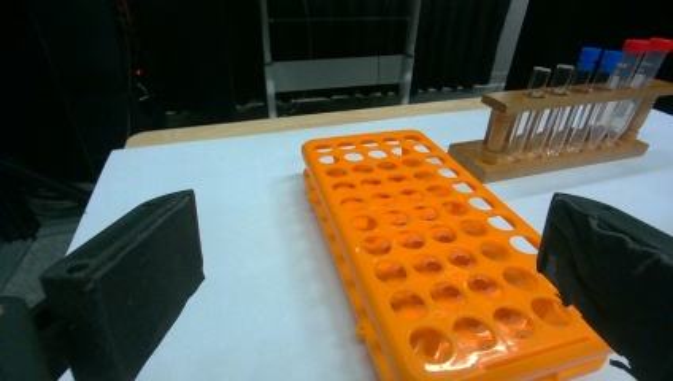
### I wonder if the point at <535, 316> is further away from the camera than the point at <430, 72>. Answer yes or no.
No

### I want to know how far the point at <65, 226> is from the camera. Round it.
About 124 cm.

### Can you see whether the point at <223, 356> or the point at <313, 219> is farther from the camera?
The point at <313, 219> is more distant.

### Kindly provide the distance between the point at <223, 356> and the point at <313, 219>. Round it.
~14 cm

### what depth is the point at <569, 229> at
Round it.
It's about 8 cm away.

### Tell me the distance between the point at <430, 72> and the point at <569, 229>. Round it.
I get 265 cm.

